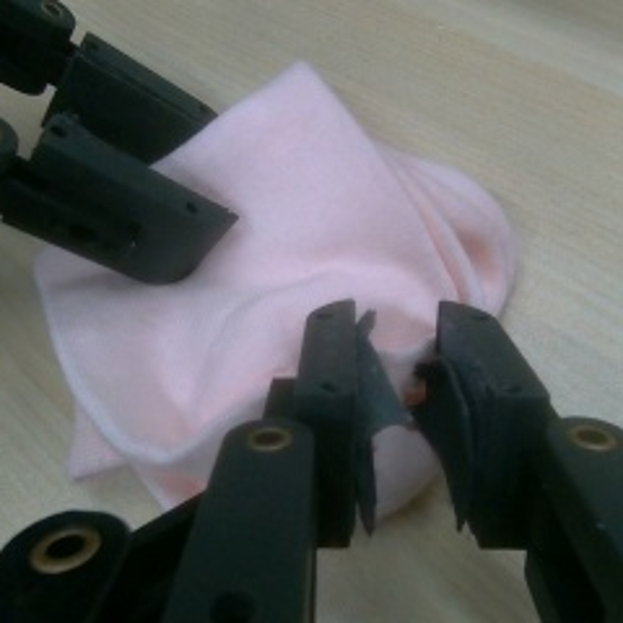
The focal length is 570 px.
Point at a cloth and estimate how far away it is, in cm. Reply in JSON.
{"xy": [315, 221], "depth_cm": 10.8}
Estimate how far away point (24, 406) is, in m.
0.141
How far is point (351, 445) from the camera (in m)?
0.069
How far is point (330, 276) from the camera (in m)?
0.103
